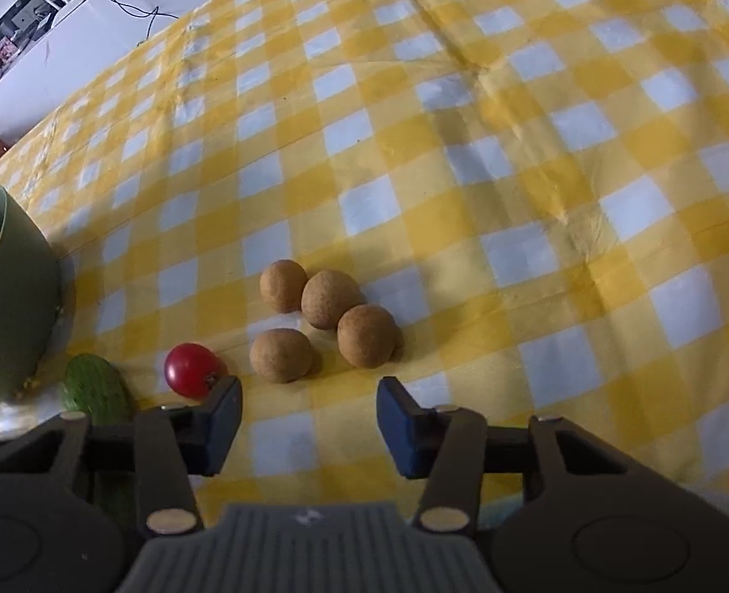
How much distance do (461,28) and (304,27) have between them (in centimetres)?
14.1

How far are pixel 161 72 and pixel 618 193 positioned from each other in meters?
0.431

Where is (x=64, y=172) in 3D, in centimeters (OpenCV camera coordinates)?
(-31.3, -13.0, 40.2)

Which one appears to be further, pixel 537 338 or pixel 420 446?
pixel 537 338

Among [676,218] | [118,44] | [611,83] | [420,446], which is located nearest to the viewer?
[420,446]

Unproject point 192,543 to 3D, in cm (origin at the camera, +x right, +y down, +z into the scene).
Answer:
(-2.1, 3.2, 5.1)

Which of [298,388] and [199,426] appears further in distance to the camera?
[298,388]

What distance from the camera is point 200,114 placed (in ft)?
1.111

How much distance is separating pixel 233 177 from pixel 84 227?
6.35 inches

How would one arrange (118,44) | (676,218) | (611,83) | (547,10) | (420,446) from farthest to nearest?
(118,44) → (547,10) → (611,83) → (676,218) → (420,446)

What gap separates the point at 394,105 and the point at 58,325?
0.290 m

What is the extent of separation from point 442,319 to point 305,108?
0.589 ft

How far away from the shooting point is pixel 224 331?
0.790 ft

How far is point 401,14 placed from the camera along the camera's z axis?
0.303 metres

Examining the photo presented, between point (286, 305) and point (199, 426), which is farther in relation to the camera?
point (286, 305)

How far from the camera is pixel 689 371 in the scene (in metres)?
0.150

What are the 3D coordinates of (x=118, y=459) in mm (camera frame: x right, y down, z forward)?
(-48, 33, 79)

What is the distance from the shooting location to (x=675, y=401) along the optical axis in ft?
0.488

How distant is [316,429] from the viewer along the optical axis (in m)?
0.202

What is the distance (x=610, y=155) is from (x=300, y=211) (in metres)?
0.170

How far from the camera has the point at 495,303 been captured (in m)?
0.193

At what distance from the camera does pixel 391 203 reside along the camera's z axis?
234mm

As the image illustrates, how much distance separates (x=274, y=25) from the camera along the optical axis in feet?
1.183
